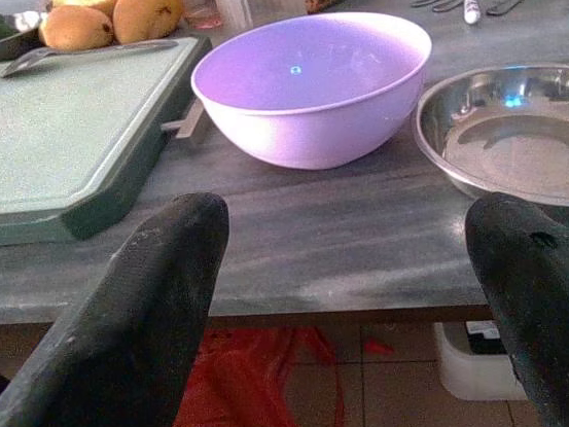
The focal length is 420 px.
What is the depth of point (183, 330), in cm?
7.3
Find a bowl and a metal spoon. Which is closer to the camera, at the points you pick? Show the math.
Bowl: pixel (311, 91), depth ≈ 29.4 cm
Metal spoon: pixel (29, 59), depth ≈ 42.2 cm
Comparison: 29.4 < 42.2
Answer: bowl
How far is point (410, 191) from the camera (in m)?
0.233
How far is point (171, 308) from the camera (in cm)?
6.8
